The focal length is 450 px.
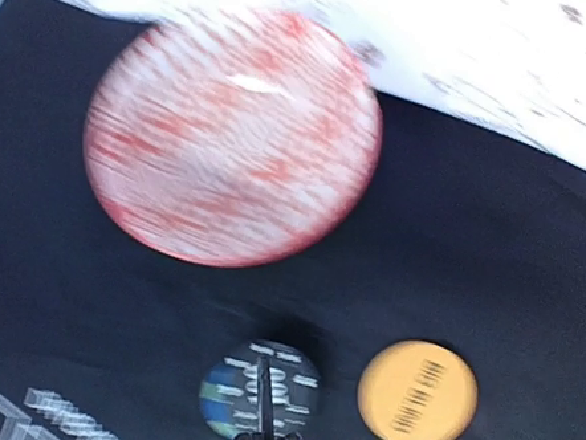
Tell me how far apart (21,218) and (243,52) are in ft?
0.536

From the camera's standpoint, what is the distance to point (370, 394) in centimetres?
19.0

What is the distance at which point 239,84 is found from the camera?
8.64 inches

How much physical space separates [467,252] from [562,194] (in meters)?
0.062

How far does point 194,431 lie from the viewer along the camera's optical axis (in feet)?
0.644

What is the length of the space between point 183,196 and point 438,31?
171mm

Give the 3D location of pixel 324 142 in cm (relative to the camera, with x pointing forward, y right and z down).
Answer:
(21.1, 1.5, -3.6)

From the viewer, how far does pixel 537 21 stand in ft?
0.766

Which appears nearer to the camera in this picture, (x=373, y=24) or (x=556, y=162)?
(x=556, y=162)

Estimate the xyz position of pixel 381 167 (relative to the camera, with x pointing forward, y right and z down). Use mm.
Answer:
(218, 43, -26)

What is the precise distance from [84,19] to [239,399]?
10.38 inches

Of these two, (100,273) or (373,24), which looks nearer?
(100,273)

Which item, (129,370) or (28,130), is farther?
(28,130)

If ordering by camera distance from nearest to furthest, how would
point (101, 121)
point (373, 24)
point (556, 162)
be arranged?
point (101, 121) < point (556, 162) < point (373, 24)

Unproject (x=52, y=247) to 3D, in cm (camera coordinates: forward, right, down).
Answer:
(23.0, -13.6, 1.5)

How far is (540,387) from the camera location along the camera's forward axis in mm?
181

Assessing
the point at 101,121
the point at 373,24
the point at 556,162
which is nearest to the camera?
the point at 101,121

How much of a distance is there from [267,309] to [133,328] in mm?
70

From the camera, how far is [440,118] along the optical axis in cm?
22.1

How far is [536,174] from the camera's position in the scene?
207 millimetres

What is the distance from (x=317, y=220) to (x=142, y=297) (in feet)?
0.348

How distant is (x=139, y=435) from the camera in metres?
0.198

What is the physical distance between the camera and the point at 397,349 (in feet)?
0.636
